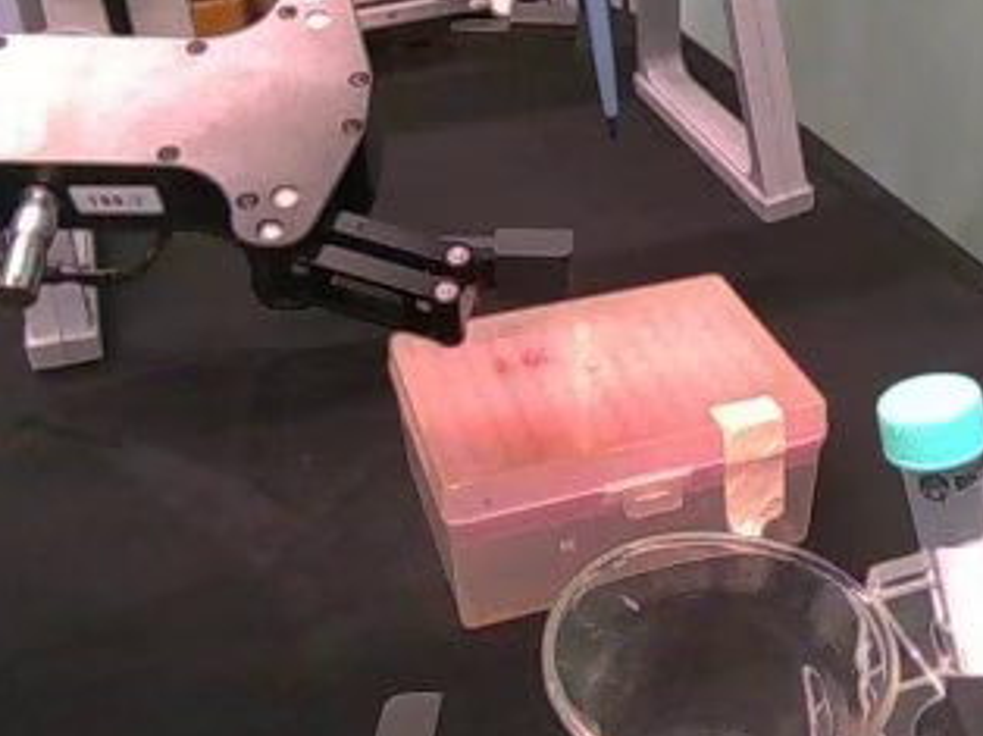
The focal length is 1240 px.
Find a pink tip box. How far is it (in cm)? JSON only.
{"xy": [590, 424], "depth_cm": 35.4}
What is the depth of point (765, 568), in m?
0.174
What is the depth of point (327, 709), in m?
0.331
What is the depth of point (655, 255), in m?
0.541
